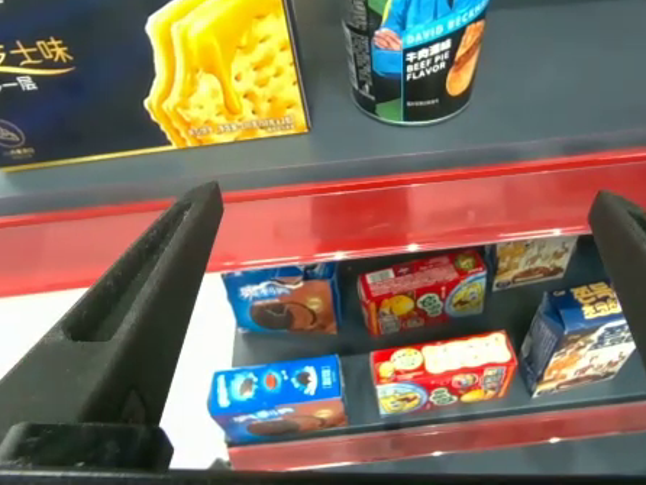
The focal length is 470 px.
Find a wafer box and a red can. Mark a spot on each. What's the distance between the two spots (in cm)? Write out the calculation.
Wafer box: pixel (86, 62), depth ≈ 22.6 cm
Red can: pixel (430, 375), depth ≈ 52.4 cm
Difference in the image plane ≈ 31.8 cm
Depth difference = 52.4 - 22.6 = 29.8 cm
Total distance = sqrt(difference in the image plane^2 + depth difference^2) = sqrt(31.8^2 + 29.8^2) = 43.6 cm
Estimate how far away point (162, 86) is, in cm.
24.0
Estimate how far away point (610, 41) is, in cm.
30.6
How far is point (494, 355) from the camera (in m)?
0.531
